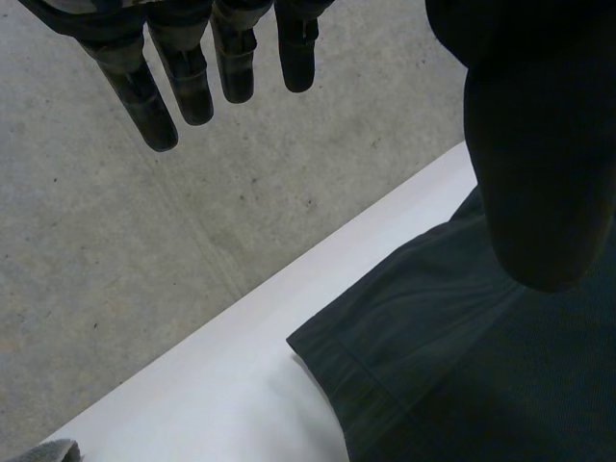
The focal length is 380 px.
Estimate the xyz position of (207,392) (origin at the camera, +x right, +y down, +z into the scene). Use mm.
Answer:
(-109, 169, 402)

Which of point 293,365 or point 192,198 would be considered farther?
point 192,198

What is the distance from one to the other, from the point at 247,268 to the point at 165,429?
1.119ft

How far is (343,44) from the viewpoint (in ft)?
2.57

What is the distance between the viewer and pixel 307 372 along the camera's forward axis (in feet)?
1.09

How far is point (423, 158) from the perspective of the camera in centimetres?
86.9

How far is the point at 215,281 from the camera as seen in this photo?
0.66 meters

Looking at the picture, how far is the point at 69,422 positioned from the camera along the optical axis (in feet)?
1.84

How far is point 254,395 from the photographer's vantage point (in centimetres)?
34.6

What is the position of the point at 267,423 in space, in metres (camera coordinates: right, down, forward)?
(-0.033, 0.150, 0.298)

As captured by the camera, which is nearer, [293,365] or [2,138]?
[293,365]

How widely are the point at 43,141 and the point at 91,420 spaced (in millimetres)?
409

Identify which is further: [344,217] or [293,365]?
[344,217]

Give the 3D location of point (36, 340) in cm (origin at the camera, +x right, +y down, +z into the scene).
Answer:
(-39.9, 15.5, 54.8)

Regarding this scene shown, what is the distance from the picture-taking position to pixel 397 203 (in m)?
0.69

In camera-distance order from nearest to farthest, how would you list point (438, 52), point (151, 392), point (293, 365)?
1. point (293, 365)
2. point (151, 392)
3. point (438, 52)

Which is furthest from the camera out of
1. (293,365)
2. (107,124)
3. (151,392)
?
(107,124)

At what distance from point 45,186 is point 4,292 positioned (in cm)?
16.1

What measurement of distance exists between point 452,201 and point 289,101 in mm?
375

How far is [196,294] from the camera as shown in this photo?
0.65 meters

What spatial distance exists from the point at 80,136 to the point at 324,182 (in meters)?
0.43

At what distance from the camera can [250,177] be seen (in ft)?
2.27

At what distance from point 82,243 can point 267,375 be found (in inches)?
15.42
